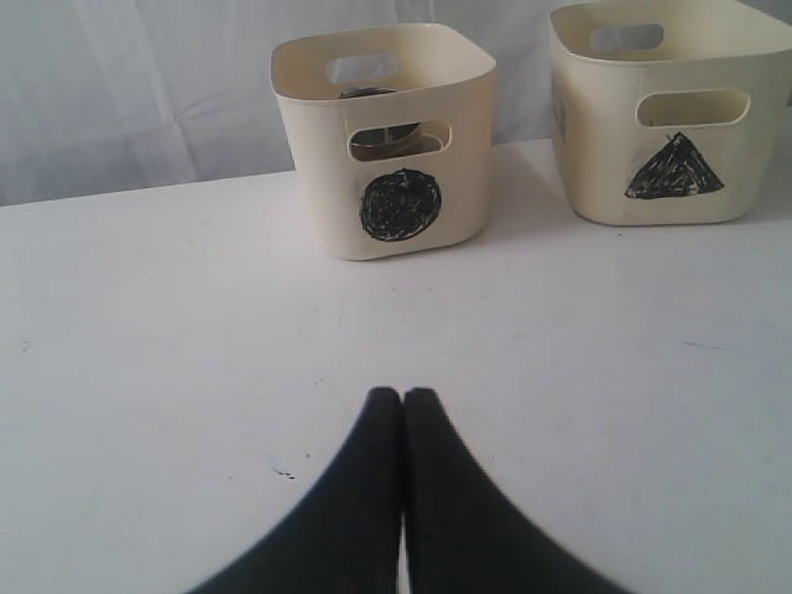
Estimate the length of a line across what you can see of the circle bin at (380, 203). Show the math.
Real span ≈ 15.8 cm
Edge pixels: (292, 154), (490, 126)
Span in pixels = √((490 − 292)² + (154 − 126)²) = 200 px
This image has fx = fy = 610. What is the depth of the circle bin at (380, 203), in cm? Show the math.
Distance = focal length × real span ÷ span in pixels = 610 × 15.8 ÷ 200 = 48.2 cm
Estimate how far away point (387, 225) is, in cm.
50.0
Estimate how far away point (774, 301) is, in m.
0.43
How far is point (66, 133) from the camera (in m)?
0.74
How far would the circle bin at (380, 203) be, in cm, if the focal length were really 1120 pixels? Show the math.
Distance = focal length × real span ÷ span in pixels = 1120 × 15.8 ÷ 200 = 88.5 cm
